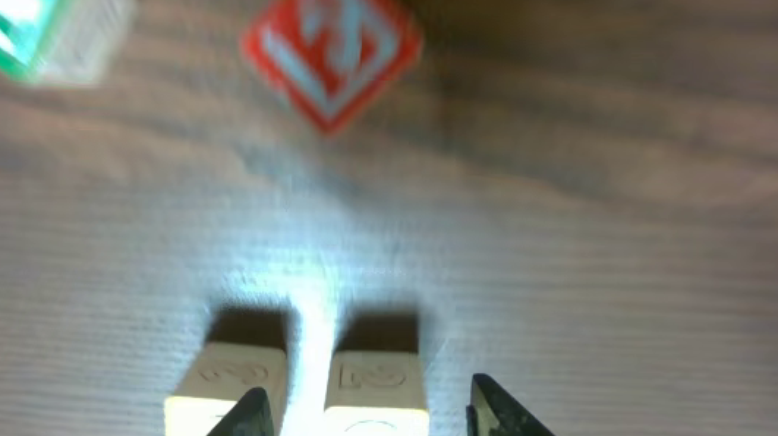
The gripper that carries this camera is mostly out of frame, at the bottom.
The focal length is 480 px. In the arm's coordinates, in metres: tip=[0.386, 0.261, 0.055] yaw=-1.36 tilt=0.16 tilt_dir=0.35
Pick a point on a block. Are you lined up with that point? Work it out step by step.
Block: at (377, 417)
Spot straight below the gripper: (362, 304)
Error right in the image ≈ 0.004 m
Error up in the image ≈ -0.022 m
Image right, in the arm's axes = (cos(yaw), sin(yaw)) = (cos(-1.36), sin(-1.36)) = (0.209, -0.978)
Image up, in the arm's axes = (-sin(yaw), cos(yaw)) = (0.978, 0.209)
Move = error right × image right + error up × image up = 0.004 × (0.209, -0.978) + (-0.022) × (0.978, 0.209) = (-0.021, -0.009) m
Target = tip + move = (0.386, 0.261) + (-0.021, -0.009) = (0.365, 0.252) m
Length of the move = √((-0.021)² + (-0.009)²) = 0.023 m
Lined up (within 0.02 m)? 0.023 ≥ 0.02, so no
